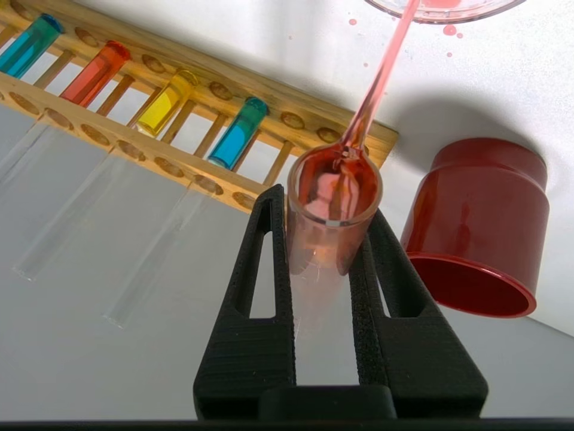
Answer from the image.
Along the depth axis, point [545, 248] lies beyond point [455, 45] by 124 millimetres.
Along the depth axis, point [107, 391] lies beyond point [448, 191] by 163 millimetres.
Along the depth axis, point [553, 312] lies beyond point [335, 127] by 145 millimetres.
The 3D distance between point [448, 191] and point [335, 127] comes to 89 millimetres.
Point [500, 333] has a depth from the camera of 445 millimetres.
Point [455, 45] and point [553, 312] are 356 millimetres apart.
